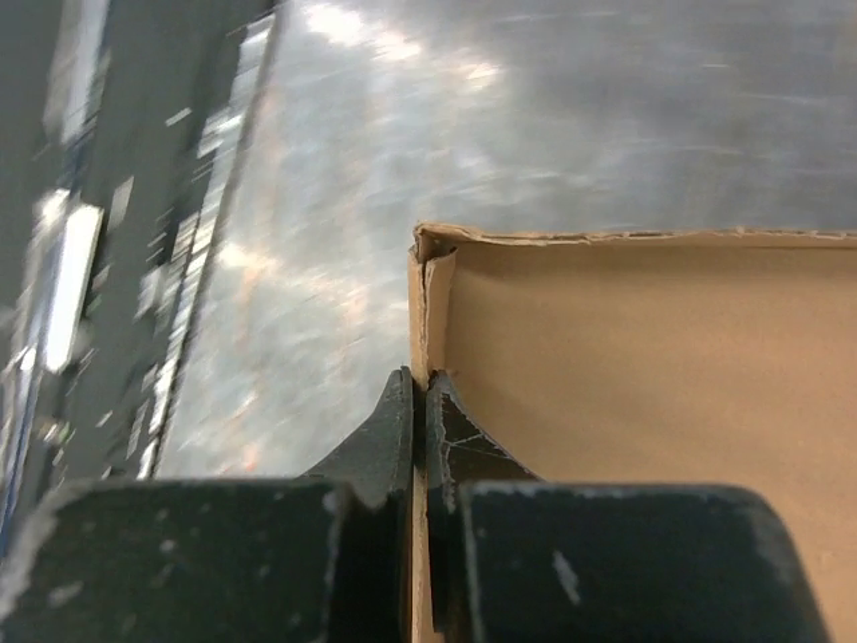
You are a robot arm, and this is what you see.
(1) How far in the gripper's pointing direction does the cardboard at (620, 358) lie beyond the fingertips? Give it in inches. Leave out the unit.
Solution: 0.9
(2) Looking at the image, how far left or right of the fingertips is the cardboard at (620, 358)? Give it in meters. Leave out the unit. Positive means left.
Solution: -0.068
